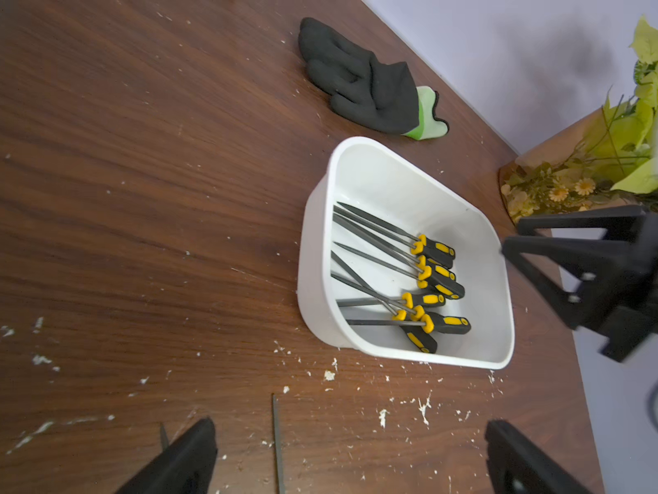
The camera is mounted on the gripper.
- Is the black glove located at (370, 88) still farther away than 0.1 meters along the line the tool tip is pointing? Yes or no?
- Yes
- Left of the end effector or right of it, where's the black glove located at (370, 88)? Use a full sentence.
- Relative to the gripper, the black glove located at (370, 88) is on the right.
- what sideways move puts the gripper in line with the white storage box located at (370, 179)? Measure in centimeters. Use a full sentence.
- For the fingers to line up with the white storage box located at (370, 179), the hand should shift 2.2 centimeters right.
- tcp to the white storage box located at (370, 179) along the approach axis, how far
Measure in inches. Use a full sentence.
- Counting only the direction the gripper points, the white storage box located at (370, 179) is ahead of the jaw tips by 8.2 inches.
